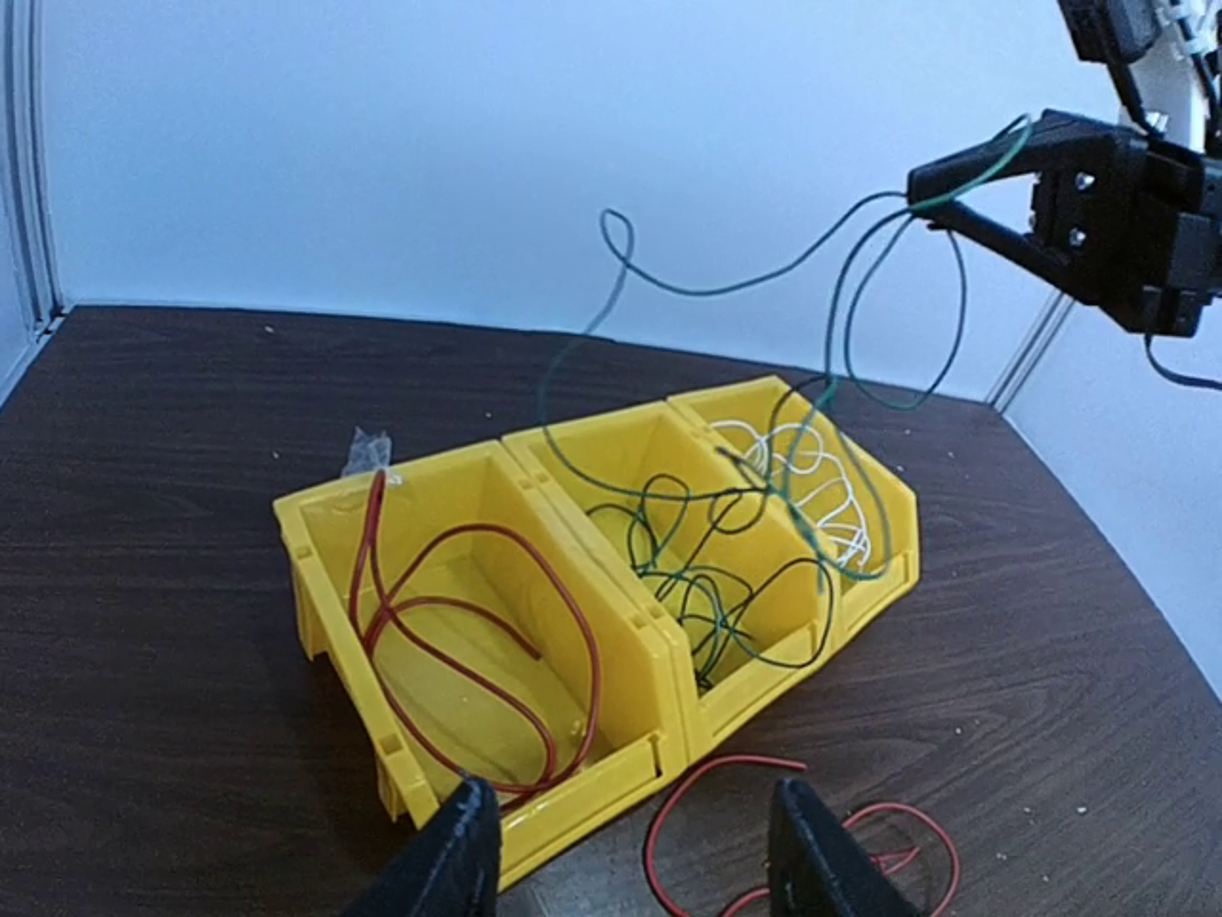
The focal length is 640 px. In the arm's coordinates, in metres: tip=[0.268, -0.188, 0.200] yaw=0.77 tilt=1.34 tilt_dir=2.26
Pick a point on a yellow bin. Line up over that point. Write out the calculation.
Yellow bin: at (468, 486)
Going straight down, the gripper lands: below the image
Error right in the image ~ -0.048 m
Error up in the image ~ 0.202 m
Image right, in the arm's axes = (cos(yaw), sin(yaw)) = (cos(0.77), sin(0.77)) = (0.718, 0.696)
Image up, in the arm's axes = (-sin(yaw), cos(yaw)) = (-0.696, 0.718)
Move = error right * image right + error up * image up = -0.048 * (0.718, 0.696) + 0.202 * (-0.696, 0.718) = (-0.175, 0.112) m
Target = tip + move = (0.268, -0.188) + (-0.175, 0.112) = (0.093, -0.076) m
Distance to move = sqrt((-0.175)**2 + 0.112**2) = 0.208 m
Already lined up (within 0.02 m)? 0.208 >= 0.02, so no
